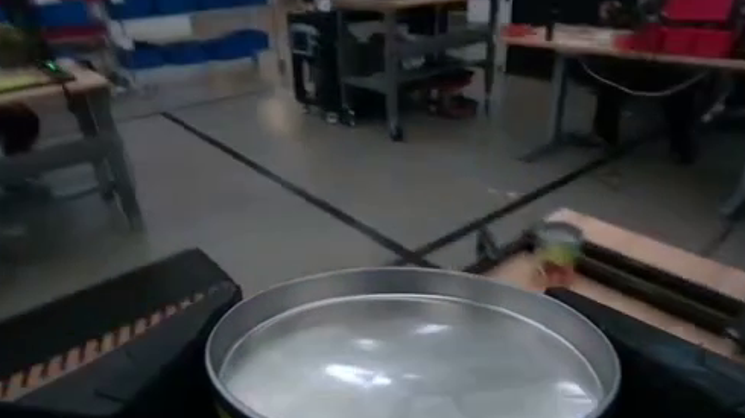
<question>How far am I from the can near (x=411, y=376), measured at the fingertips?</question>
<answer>2 cm</answer>
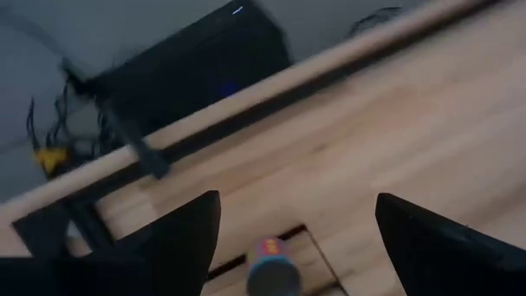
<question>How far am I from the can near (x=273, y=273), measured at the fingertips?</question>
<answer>22 cm</answer>
